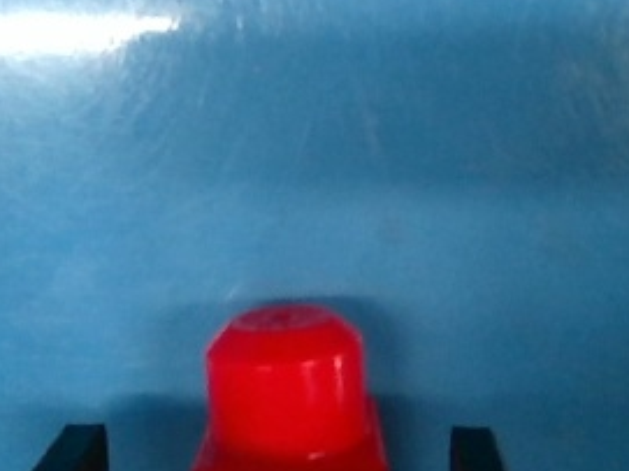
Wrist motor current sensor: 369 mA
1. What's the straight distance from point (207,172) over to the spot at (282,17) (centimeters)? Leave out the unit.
3.1
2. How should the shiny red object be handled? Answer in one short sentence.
Apply only light pressure to its sides so it isn't crushed or knocked over.
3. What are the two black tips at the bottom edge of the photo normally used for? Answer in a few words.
Gripping and holding objects
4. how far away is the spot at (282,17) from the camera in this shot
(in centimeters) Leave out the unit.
15.9
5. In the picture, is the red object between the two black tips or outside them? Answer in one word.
Between
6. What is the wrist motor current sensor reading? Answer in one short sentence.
The wrist motor current sensor reads 369 mA.
